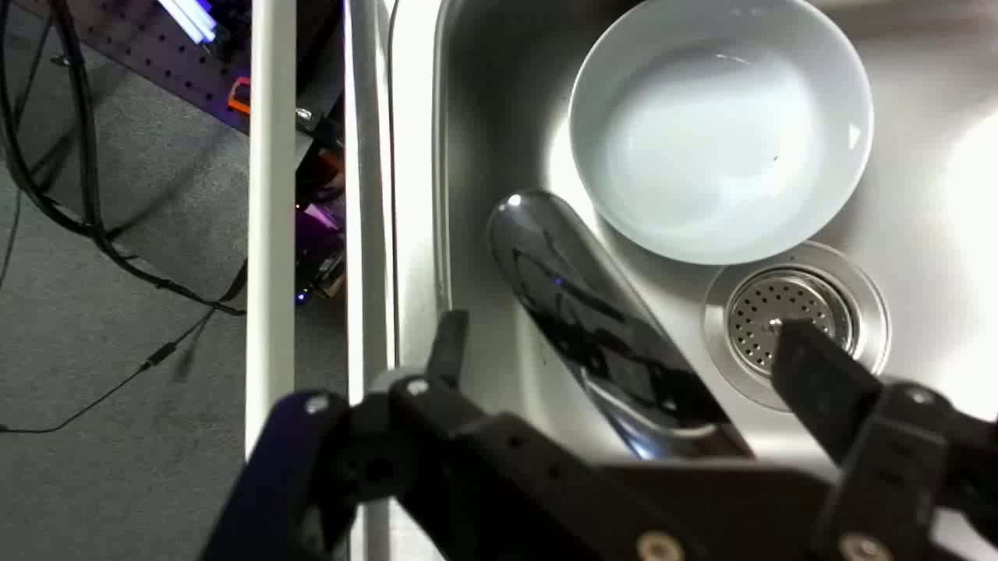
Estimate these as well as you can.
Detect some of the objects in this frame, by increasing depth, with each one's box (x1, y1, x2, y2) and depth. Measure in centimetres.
1. stainless steel sink: [364, 0, 998, 476]; 36.8 cm
2. metal sink strainer: [704, 242, 890, 411]; 39.4 cm
3. white bowl: [569, 0, 873, 265]; 41.1 cm
4. black cable: [0, 0, 90, 236]; 54.6 cm

